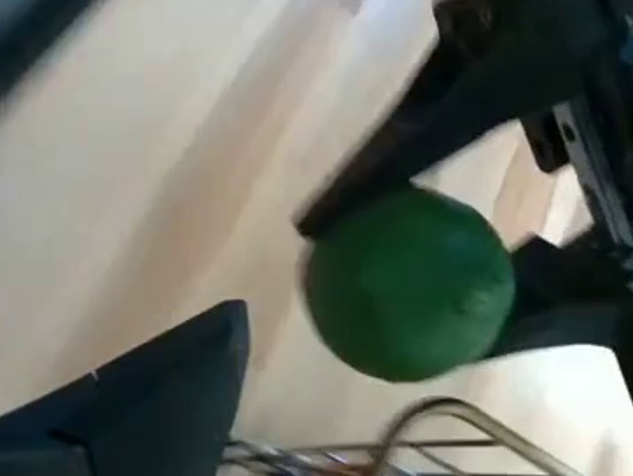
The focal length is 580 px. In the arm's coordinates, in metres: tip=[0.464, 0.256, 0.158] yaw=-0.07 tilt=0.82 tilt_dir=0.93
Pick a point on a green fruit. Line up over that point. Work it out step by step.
Green fruit: pixel (410, 280)
Going straight down, the gripper lands at: (387, 342)
Gap right in the image ~ 0.002 m
Gap up in the image ~ 0.013 m
Image right, in the arm's axes = (cos(yaw), sin(yaw)) = (cos(-0.07), sin(-0.07)) = (0.998, -0.070)
Image up, in the arm's axes = (-sin(yaw), cos(yaw)) = (0.070, 0.998)
Move = gap right * image right + gap up * image up = 0.002 * (0.998, -0.070) + 0.013 * (0.070, 0.998) = (0.003, 0.013) m
Target = tip + move = (0.464, 0.256) + (0.003, 0.013) = (0.467, 0.269) m
Distance to move = sqrt(0.003**2 + 0.013**2) = 0.013 m
Lined up before the move (within 0.02 m)? 0.013 < 0.02, so yes
